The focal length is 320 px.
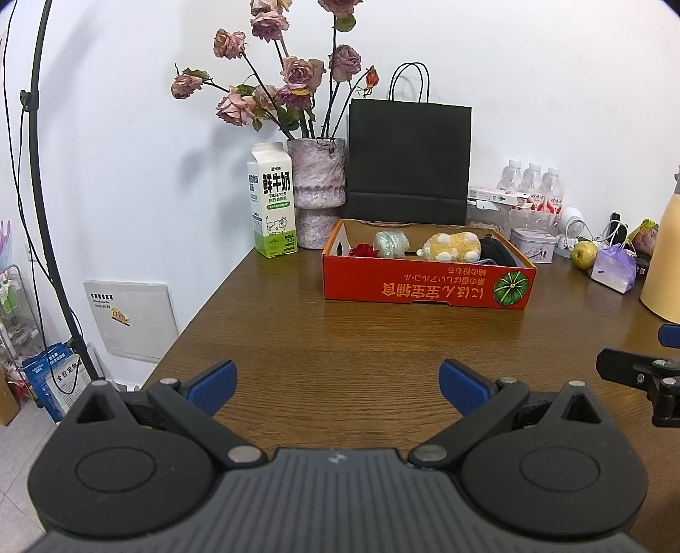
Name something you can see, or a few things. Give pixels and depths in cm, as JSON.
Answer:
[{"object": "milk carton", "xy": [272, 200], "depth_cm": 60.9}, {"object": "black paper bag", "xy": [410, 164], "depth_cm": 60.8}, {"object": "yellow plush toy", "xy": [451, 247], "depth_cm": 49.3}, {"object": "wooden table", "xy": [361, 353], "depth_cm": 36.4}]

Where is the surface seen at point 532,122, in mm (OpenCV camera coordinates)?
(498, -413, 625)

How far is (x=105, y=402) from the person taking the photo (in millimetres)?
71

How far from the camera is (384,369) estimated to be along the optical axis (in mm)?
337

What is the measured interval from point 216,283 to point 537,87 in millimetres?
1050

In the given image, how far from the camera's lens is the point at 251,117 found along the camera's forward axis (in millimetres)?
516

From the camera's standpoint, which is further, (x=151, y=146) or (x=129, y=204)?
(x=129, y=204)

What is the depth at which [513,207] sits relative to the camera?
62.0 centimetres

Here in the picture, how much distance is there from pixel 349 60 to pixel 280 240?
38.6 cm

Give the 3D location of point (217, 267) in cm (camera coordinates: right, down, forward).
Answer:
(-34.5, -4.6, 86.1)

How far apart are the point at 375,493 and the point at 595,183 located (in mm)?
1013

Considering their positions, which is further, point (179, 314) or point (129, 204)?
point (179, 314)

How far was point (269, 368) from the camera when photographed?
33.8 cm

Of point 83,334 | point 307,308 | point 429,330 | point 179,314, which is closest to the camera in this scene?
point 429,330

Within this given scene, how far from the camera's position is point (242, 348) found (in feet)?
1.22

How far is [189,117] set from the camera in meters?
0.69

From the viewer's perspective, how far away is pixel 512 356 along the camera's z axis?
1.132ft

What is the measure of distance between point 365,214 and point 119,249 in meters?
0.80
